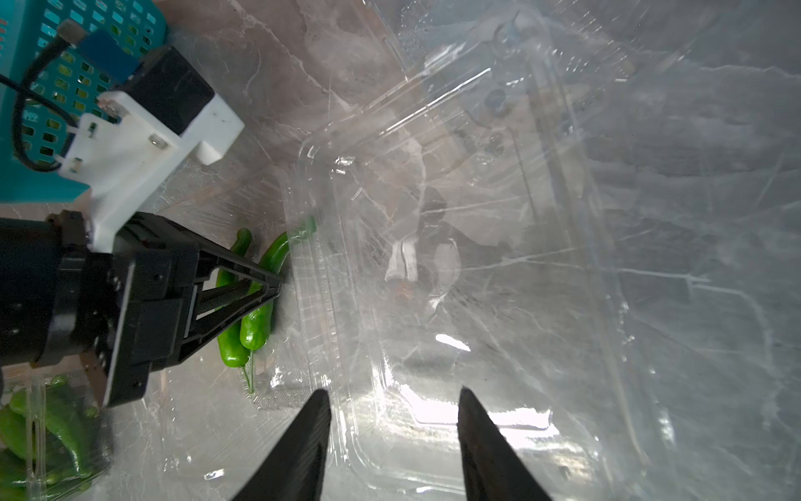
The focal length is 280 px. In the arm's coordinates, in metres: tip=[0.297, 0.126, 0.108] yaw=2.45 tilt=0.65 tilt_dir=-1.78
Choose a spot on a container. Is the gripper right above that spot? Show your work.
Container: at (457, 286)
Spot straight below the gripper: (443, 342)
Error right in the image ~ 0.010 m
Error up in the image ~ 0.035 m
Image right, in the arm's axes = (cos(yaw), sin(yaw)) = (cos(2.45), sin(2.45)) = (-0.770, 0.638)
Image up, in the arm's axes = (-sin(yaw), cos(yaw)) = (-0.638, -0.770)
Move = error right * image right + error up * image up = 0.010 * (-0.770, 0.638) + 0.035 * (-0.638, -0.770) = (-0.030, -0.021) m
Target = tip + move = (0.297, 0.126) + (-0.030, -0.021) = (0.267, 0.105) m
Length of the move = sqrt((-0.030)**2 + (-0.021)**2) = 0.037 m
Lined up (within 0.02 m)? 0.037 >= 0.02, so no
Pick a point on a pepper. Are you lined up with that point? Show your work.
Pepper: at (235, 355)
Spot straight below the gripper: (443, 342)
Error right in the image ~ -0.154 m
Error up in the image ~ -0.016 m
Image right, in the arm's axes = (cos(yaw), sin(yaw)) = (cos(2.45), sin(2.45)) = (-0.770, 0.638)
Image up, in the arm's axes = (-sin(yaw), cos(yaw)) = (-0.638, -0.770)
Move = error right * image right + error up * image up = -0.154 * (-0.770, 0.638) + (-0.016) * (-0.638, -0.770) = (0.129, -0.086) m
Target = tip + move = (0.297, 0.126) + (0.129, -0.086) = (0.426, 0.040) m
Length of the move = sqrt(0.129**2 + (-0.086)**2) = 0.155 m
Lined up (within 0.02 m)? 0.155 >= 0.02, so no
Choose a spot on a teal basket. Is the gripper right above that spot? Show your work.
Teal basket: at (71, 84)
Spot straight below the gripper: (443, 342)
Error right in the image ~ -0.296 m
Error up in the image ~ 0.188 m
Image right, in the arm's axes = (cos(yaw), sin(yaw)) = (cos(2.45), sin(2.45)) = (-0.770, 0.638)
Image up, in the arm's axes = (-sin(yaw), cos(yaw)) = (-0.638, -0.770)
Move = error right * image right + error up * image up = -0.296 * (-0.770, 0.638) + 0.188 * (-0.638, -0.770) = (0.108, -0.334) m
Target = tip + move = (0.297, 0.126) + (0.108, -0.334) = (0.405, -0.208) m
Length of the move = sqrt(0.108**2 + (-0.334)**2) = 0.351 m
Lined up (within 0.02 m)? 0.351 >= 0.02, so no
